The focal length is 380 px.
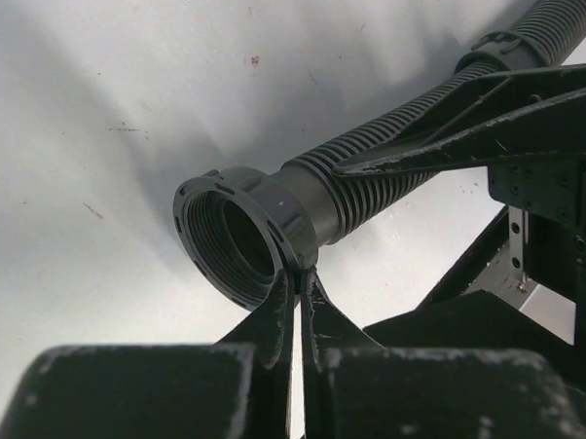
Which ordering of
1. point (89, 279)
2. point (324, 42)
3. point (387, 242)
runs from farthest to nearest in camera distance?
point (387, 242) > point (324, 42) > point (89, 279)

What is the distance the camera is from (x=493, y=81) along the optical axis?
6.40 inches

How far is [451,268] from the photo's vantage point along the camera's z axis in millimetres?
356

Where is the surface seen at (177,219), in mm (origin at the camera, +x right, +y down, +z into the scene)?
(-49, 0, 164)

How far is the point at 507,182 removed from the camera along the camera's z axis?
0.18m

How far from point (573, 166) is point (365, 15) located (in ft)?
0.47

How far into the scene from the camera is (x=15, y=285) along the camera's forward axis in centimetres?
16.3

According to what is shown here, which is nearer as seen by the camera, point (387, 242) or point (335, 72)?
point (335, 72)

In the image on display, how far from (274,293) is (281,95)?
12.7 cm

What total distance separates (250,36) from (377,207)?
10.6 centimetres

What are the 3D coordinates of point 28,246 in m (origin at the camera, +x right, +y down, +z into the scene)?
(-0.111, 0.011, 0.162)

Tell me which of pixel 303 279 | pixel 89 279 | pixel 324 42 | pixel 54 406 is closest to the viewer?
pixel 54 406

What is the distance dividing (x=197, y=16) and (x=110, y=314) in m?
0.15

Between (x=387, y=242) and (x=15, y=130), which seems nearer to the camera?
(x=15, y=130)

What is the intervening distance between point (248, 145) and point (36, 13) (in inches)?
3.98

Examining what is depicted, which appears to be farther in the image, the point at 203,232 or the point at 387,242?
the point at 387,242

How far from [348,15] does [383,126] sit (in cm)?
8.6

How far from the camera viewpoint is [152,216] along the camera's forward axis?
0.617ft

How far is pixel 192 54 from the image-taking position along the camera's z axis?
17.8 centimetres

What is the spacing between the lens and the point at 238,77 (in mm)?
193

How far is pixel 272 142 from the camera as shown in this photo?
21.3cm

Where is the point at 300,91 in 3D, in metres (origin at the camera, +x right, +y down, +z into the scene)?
(0.004, -0.072, 0.214)

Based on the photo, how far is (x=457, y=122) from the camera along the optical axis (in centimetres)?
14.7
